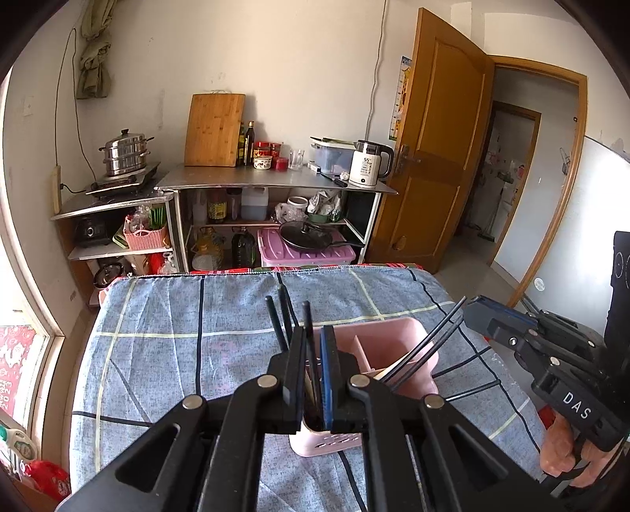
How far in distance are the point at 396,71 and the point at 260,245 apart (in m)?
1.503

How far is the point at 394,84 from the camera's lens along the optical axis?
4.000ft

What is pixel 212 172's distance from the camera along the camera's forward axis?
108.0cm

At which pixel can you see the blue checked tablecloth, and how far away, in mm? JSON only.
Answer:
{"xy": [189, 315], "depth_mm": 378}

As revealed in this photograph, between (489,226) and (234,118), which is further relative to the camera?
(489,226)

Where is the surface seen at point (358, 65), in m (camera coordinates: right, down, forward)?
(0.294, -1.292, 1.098)

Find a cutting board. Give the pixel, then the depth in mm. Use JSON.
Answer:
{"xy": [215, 130], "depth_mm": 1096}

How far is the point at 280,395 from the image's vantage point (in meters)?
0.077

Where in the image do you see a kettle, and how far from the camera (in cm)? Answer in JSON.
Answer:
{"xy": [368, 164], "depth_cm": 108.3}

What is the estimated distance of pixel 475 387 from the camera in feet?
1.041

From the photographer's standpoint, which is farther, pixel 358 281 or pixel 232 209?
pixel 232 209

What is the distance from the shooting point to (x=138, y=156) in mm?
842

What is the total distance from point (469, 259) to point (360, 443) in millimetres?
2803

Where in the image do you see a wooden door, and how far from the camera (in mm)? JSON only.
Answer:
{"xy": [437, 142], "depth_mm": 1194}

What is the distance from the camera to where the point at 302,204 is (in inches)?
56.82

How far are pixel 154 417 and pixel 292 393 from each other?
11.24 inches

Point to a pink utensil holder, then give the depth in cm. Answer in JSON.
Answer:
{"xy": [388, 349], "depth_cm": 26.3}

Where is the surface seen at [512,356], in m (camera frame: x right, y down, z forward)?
(0.949, 0.405, 0.798)

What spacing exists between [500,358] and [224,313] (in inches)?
22.03

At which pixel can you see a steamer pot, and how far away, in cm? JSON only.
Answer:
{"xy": [126, 152], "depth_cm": 78.1}

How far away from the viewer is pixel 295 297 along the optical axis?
1.481 ft

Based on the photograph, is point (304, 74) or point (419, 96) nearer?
point (419, 96)

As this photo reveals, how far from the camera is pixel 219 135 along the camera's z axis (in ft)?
3.657
